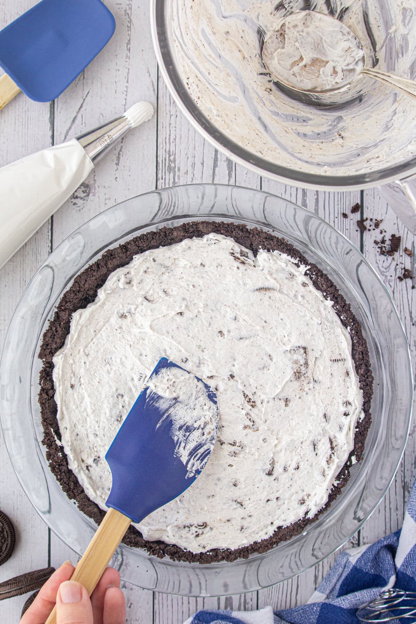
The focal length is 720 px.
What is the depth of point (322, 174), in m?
0.412
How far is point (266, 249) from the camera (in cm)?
48.7
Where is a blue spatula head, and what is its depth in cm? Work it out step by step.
Pixel: (163, 441)
Endpoints: (128, 516), (192, 375)
Apparent span = sqrt((192 - 128)^2 + (516 - 375)^2) = 155 px
Real span ≈ 9.8 cm
Depth = focal length * real span / apparent span = 720 * 9.8 / 155 = 45.5 cm
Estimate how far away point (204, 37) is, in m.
0.416
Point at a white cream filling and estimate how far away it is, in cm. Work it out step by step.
Pixel: (245, 371)
Endpoints: (110, 276), (327, 495)
Apparent span = sqrt((327 - 110)^2 + (495 - 276)^2) = 308 px
Real span ≈ 20.3 cm
Depth = focal length * real span / apparent span = 720 * 20.3 / 308 = 47.5 cm
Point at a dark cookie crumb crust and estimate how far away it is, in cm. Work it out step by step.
Pixel: (88, 296)
Endpoints: (71, 498), (295, 251)
Apparent span = sqrt((295 - 71)^2 + (498 - 251)^2) = 333 px
Real span ≈ 22.2 cm
Depth = focal length * real span / apparent span = 720 * 22.2 / 333 = 48.0 cm
